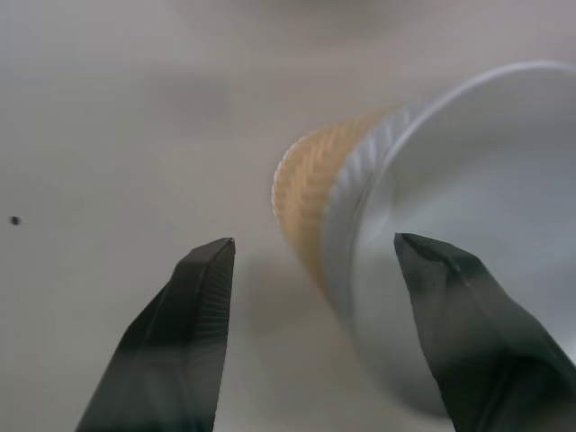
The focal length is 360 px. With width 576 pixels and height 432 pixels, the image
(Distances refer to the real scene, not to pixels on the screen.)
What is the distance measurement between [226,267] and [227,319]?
0.042ft

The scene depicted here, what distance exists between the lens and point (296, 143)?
147mm

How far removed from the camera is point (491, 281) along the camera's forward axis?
6.8cm

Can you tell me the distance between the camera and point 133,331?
64mm

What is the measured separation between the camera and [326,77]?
0.483 ft

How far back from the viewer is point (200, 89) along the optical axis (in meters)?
0.139

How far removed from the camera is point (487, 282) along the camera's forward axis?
0.068 m

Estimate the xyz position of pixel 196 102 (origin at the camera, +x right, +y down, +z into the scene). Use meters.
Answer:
(-0.034, -0.045, 0.139)

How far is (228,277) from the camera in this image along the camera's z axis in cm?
9.3

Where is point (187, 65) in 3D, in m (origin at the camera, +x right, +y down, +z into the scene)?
(-0.037, -0.058, 0.136)

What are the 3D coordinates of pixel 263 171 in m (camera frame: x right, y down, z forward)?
(-0.009, -0.018, 0.147)

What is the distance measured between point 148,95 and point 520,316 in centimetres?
13.4

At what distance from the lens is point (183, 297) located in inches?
2.65

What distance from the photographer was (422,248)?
0.278 feet

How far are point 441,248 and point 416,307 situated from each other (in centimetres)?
1.8
